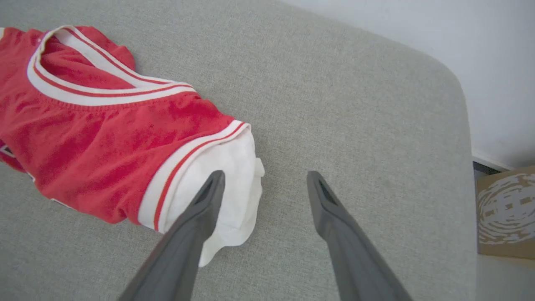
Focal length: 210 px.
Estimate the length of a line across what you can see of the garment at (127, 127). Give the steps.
True size ≈ 12.9 cm
Edge pixels: (78, 210), (157, 78)
Size in the image = √((157 − 78)² + (210 − 78)²) = 154 px
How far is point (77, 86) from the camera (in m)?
0.17
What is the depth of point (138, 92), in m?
0.18
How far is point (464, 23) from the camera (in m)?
0.33
